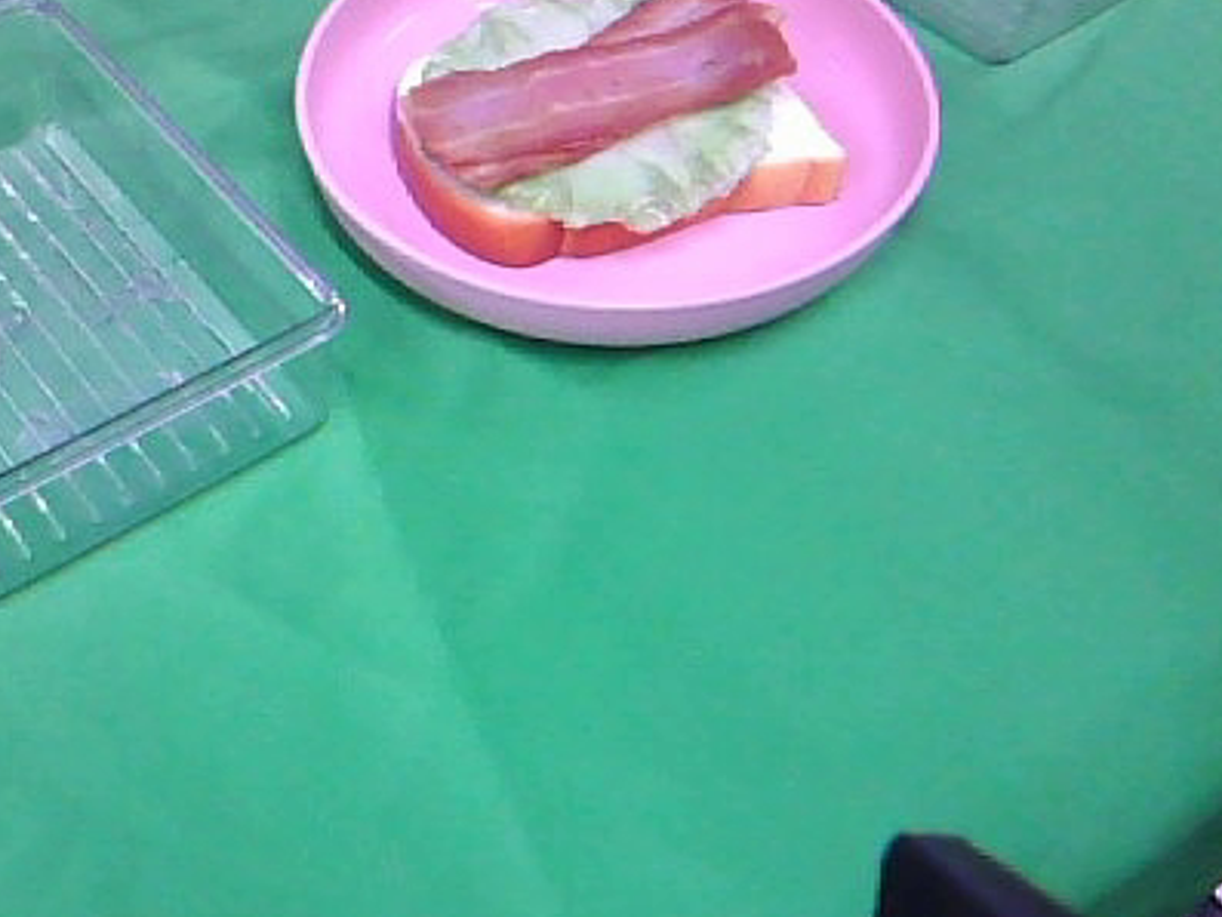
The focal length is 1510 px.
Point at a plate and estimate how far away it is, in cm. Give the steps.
Pixel: (718, 278)
Edges: (300, 121), (937, 121)
Size in the image = 937 - 300 = 637 px
Actual size ≈ 20.8 cm
Distance = focal length × actual size / size in the image = 1510 × 20.8 / 637 = 49.3 cm
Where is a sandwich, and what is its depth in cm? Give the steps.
Pixel: (595, 124)
Edges: (398, 159), (794, 68)
Size in the image = √((794 - 398)² + (159 - 68)²) = 406 px
Actual size ≈ 13.4 cm
Distance = focal length × actual size / size in the image = 1510 × 13.4 / 406 = 49.8 cm
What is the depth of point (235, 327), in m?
0.483
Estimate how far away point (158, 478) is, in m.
0.432
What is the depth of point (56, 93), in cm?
52.9
